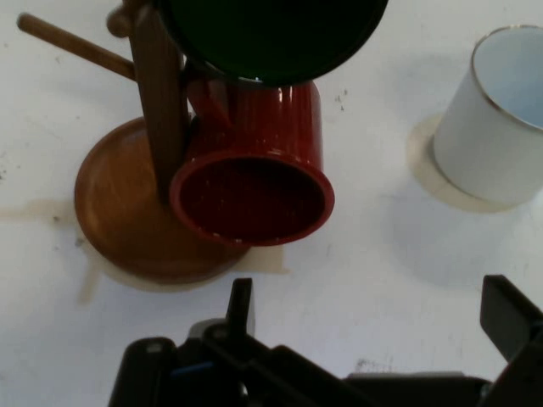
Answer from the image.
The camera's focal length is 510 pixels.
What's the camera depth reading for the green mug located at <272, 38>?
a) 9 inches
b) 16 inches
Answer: a
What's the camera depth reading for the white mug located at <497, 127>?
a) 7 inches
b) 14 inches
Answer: b
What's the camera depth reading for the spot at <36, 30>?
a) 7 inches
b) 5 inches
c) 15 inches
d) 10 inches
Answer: d
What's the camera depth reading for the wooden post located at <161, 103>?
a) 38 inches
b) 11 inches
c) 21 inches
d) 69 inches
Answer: b
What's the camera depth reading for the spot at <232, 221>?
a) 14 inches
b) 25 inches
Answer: a
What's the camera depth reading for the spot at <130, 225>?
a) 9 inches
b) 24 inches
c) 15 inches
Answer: c
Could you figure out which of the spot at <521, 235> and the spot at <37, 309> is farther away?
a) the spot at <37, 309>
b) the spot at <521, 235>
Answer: b
